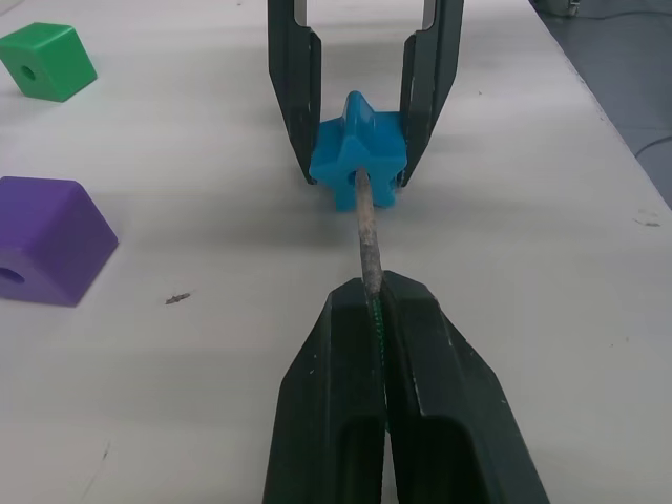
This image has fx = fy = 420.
Prompt: depth of pixel 300,147
Response: 143 mm

Prompt: depth of pixel 240,319
Response: 122 mm

Prompt: depth of pixel 411,285
Response: 87 mm

